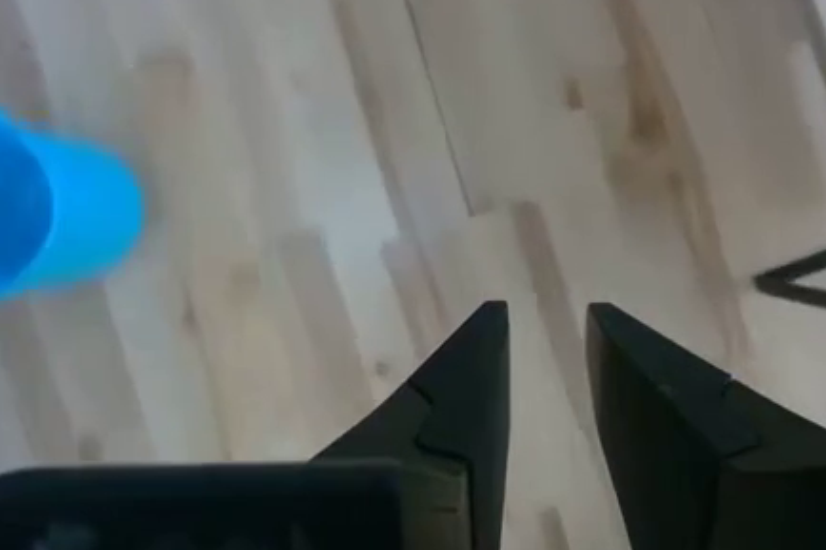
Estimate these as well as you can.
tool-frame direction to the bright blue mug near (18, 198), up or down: Down.
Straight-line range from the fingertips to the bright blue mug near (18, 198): 38 cm.
